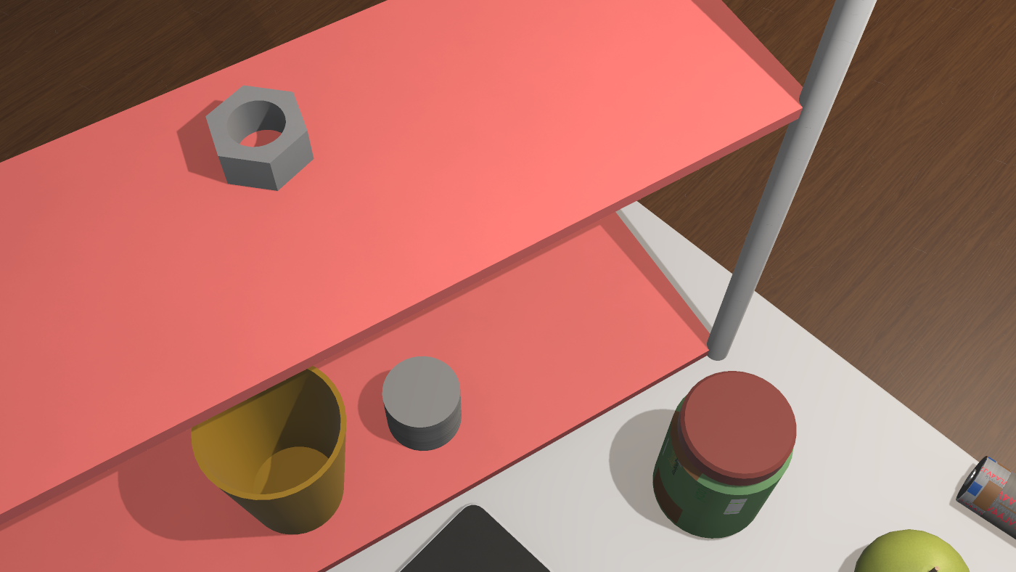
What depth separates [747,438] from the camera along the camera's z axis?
586 millimetres

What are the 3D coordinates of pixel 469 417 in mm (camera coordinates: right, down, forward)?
(-24, 82, 693)

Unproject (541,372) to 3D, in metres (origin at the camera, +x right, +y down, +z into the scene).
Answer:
(0.021, 0.055, 0.709)

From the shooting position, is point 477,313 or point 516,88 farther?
point 477,313

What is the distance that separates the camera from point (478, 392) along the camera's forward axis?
0.701 meters

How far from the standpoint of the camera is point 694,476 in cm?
59.5

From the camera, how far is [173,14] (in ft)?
5.495

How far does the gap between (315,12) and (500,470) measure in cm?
116.9

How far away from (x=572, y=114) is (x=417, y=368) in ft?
0.742

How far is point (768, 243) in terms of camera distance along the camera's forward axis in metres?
0.599

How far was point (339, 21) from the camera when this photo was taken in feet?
1.727

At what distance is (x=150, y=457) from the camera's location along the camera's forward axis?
2.218 feet

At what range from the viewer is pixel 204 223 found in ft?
1.537

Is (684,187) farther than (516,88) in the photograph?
Yes

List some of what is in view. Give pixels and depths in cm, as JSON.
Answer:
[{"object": "battery", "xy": [991, 494], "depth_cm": 64.9}, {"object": "cup", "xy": [280, 452], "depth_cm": 67.5}]

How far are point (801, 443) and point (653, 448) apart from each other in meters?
0.093

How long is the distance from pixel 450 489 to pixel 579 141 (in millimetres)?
265

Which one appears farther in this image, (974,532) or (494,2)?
(974,532)
